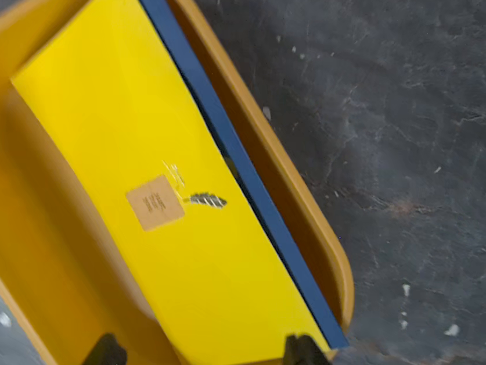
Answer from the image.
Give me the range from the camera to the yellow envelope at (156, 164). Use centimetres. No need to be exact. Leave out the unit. 22
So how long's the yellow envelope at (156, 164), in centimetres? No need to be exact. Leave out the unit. 21
